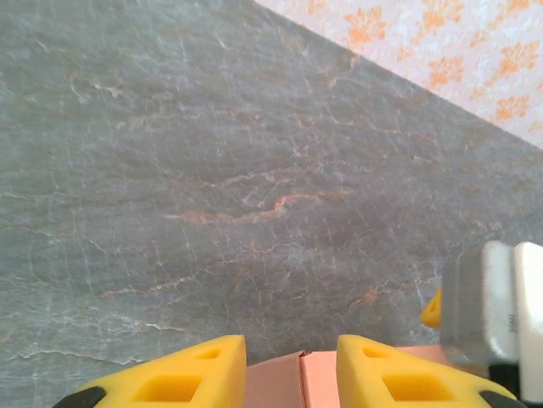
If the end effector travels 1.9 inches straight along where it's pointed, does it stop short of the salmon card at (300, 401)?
No.
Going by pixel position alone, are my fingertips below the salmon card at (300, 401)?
No.
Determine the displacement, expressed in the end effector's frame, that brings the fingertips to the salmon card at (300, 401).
Right: 0.2 inches, down: 2.4 inches and forward: 1.3 inches.
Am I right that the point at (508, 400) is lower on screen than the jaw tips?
Yes.
